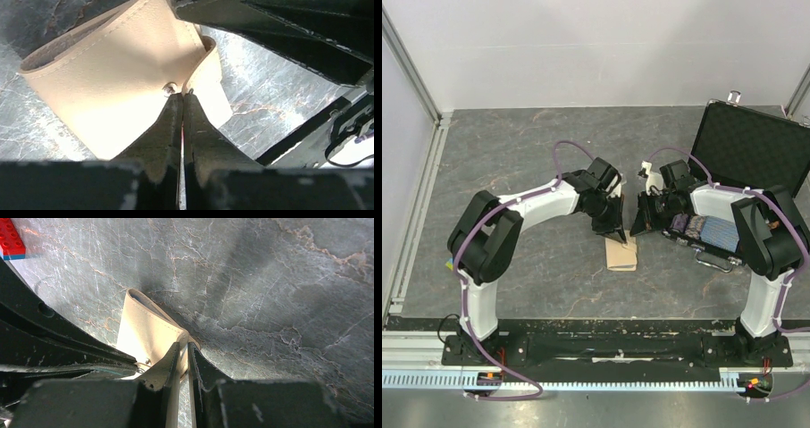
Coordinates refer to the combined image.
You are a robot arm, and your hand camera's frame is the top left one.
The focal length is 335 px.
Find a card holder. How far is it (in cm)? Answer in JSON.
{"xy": [114, 75], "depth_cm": 14.3}
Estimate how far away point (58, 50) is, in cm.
13.1
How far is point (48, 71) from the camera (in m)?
0.13
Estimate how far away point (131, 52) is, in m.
0.14
